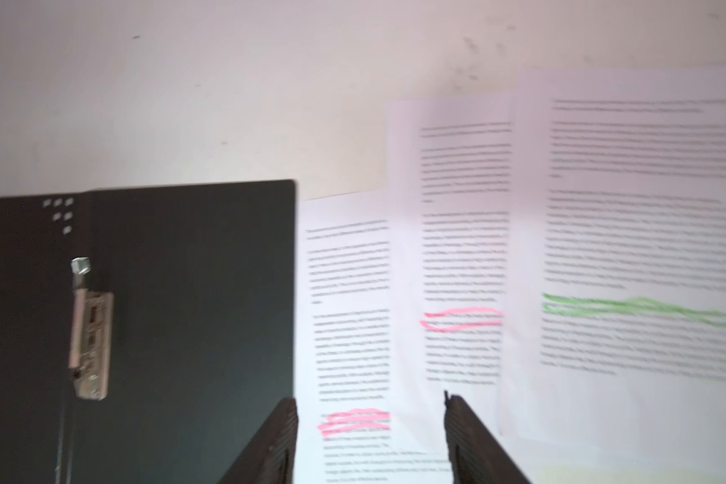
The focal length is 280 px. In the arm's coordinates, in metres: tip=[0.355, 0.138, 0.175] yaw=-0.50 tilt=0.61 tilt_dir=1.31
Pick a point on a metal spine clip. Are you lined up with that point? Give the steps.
Metal spine clip: pixel (89, 356)
Where the gripper would land if lowered straight down: (394, 334)
Gap right in the picture ≈ -0.310 m
Gap up in the picture ≈ -0.025 m
Picture right, in the arm's axes = (cos(yaw), sin(yaw)) = (cos(-0.50), sin(-0.50)) = (0.878, -0.479)
Picture up, in the arm's axes = (-sin(yaw), cos(yaw)) = (0.479, 0.878)
Move = gap right × picture right + gap up × picture up = -0.310 × (0.878, -0.479) + (-0.025) × (0.479, 0.878) = (-0.284, 0.127) m
Target = tip + move = (0.355, 0.138) + (-0.284, 0.127) = (0.071, 0.265) m
Distance to move = √((-0.284)² + 0.127²) = 0.311 m
Lined up (within 0.02 m)? 0.311 ≥ 0.02, so no
